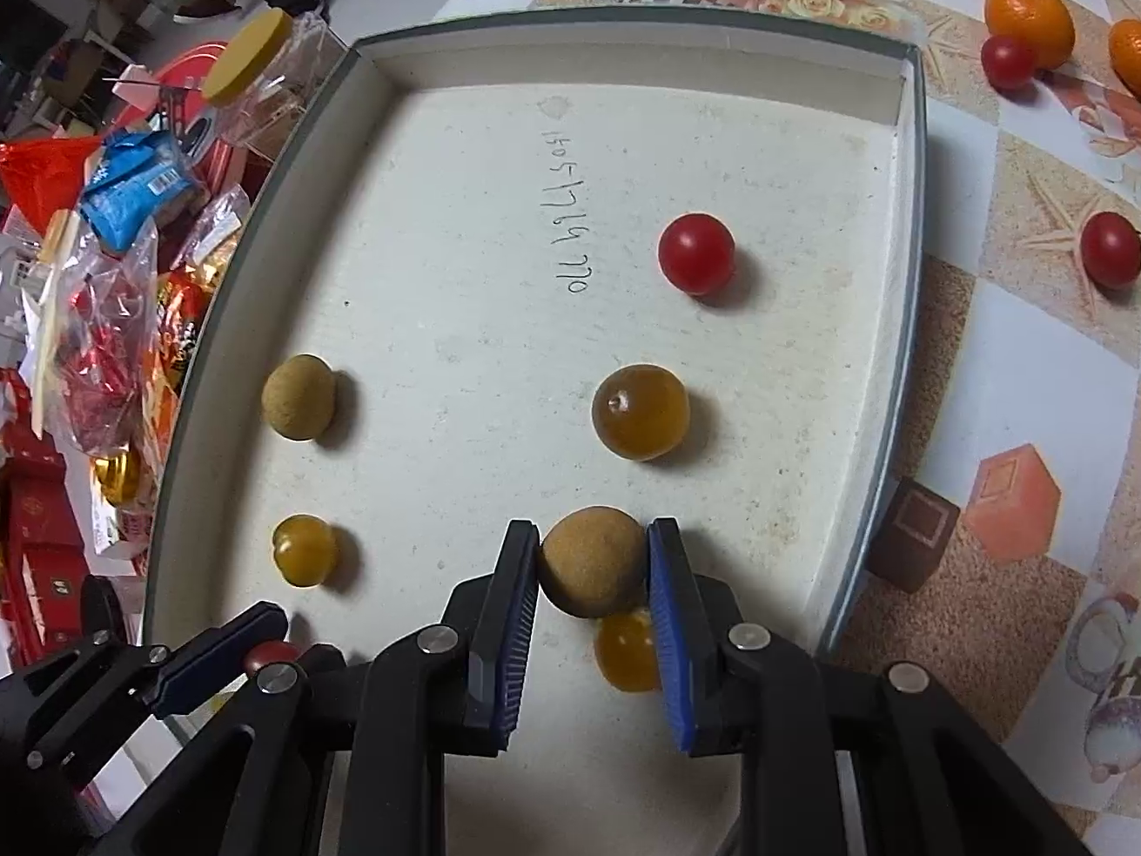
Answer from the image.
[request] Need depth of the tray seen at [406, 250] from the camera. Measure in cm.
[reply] approximately 17.0 cm
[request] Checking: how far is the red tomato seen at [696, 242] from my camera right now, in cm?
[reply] approximately 12.2 cm
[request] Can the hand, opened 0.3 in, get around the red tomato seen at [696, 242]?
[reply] no
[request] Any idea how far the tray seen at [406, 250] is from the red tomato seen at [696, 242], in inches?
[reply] approximately 4.0 in
